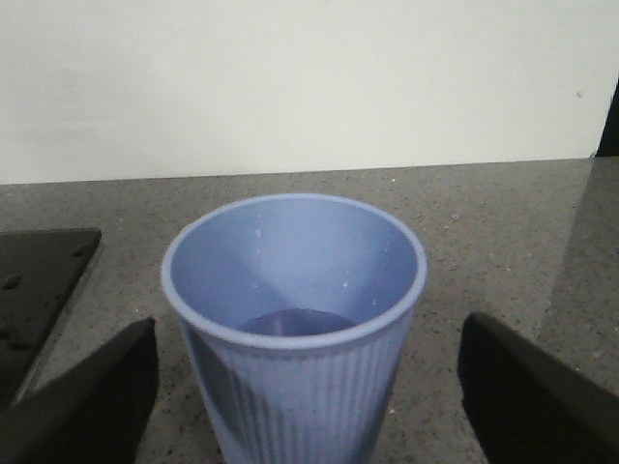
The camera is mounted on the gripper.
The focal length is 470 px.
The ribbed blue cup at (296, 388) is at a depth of 13.0 cm.
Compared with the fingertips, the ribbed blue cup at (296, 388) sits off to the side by 0.5 cm left.
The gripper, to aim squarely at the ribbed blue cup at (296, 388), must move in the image down.
